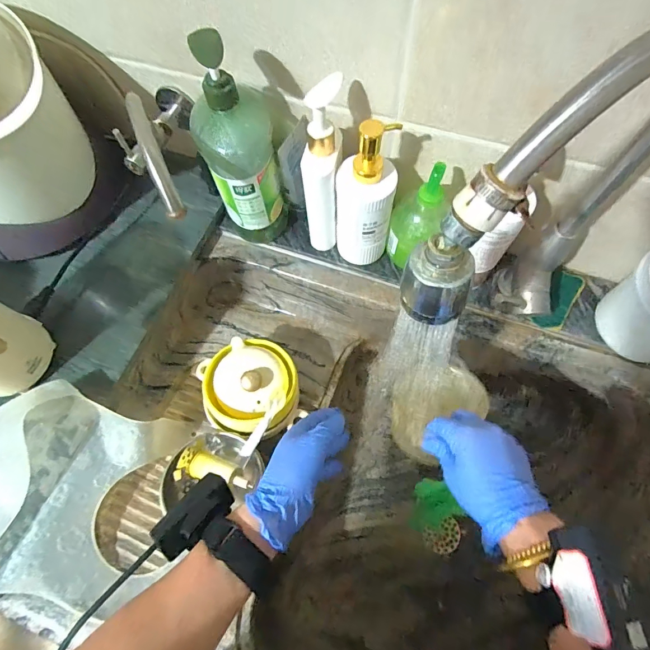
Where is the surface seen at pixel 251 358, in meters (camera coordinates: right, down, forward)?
(-0.106, 0.047, 0.557)

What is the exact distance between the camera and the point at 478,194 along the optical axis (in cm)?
21.9

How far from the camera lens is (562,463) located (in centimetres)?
63.9

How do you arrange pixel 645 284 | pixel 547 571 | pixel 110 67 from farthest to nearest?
pixel 110 67
pixel 645 284
pixel 547 571

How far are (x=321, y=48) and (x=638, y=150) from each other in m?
0.33

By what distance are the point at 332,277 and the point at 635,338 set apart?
411 mm

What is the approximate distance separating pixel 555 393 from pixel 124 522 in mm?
683

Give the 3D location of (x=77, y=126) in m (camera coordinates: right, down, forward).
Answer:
(-0.344, -0.276, 0.542)

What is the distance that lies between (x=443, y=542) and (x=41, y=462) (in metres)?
0.59

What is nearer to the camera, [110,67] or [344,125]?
[344,125]

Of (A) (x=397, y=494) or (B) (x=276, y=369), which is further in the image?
(A) (x=397, y=494)

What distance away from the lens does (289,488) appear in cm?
33.3

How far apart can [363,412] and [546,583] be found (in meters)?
0.44

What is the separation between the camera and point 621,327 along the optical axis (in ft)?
1.65

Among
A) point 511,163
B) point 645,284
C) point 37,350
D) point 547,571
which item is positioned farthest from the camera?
point 37,350

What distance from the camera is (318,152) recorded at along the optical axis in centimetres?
45.9

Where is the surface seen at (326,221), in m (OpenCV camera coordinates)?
(0.002, -0.144, 0.546)

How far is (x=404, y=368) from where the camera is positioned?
68.7 centimetres

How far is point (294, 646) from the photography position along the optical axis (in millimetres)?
494

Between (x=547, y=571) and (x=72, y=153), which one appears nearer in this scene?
(x=547, y=571)

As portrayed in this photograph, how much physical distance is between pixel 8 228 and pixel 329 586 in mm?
692

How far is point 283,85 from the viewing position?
49.1 cm

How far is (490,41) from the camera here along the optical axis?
36.1 cm
